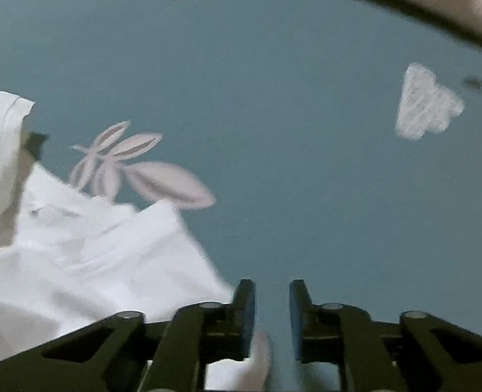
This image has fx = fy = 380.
the point at (336, 145) distance from viewpoint: 0.293 m
the point at (262, 297) distance from viewpoint: 0.206 m
the point at (68, 278) distance from viewpoint: 0.176 m
the point at (260, 280) distance from viewpoint: 0.213 m
the point at (123, 208) distance from viewpoint: 0.233 m
